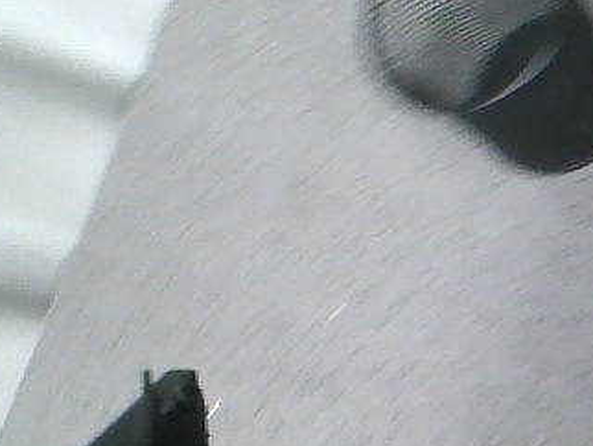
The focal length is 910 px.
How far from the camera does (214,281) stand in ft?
1.654

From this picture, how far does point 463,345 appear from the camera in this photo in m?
0.408

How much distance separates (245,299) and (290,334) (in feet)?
0.118

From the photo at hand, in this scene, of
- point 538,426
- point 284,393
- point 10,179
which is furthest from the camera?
point 10,179

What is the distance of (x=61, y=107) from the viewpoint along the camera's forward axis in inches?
21.82

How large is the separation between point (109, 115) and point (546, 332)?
1.039 ft

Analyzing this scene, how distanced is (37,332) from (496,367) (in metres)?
0.297

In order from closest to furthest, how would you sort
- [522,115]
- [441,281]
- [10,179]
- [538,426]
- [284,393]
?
[522,115] → [538,426] → [441,281] → [284,393] → [10,179]

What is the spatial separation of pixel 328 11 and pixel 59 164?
0.183 m

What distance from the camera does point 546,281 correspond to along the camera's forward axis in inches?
15.39

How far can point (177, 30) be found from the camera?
57.2 centimetres

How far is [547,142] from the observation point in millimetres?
368

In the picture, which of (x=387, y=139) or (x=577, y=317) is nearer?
(x=577, y=317)

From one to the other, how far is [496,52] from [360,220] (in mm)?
110

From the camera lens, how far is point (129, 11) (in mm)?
560

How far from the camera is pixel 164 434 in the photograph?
97 millimetres

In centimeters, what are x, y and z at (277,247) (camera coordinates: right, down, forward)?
(-1.0, 1.3, 48.5)

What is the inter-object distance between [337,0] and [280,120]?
74mm

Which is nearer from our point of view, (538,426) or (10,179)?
(538,426)

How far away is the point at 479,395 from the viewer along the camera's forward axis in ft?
1.304

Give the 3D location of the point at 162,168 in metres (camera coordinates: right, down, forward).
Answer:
(-0.078, -0.032, 0.550)

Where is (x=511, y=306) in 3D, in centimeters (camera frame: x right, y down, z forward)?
(9.5, 3.8, 39.8)
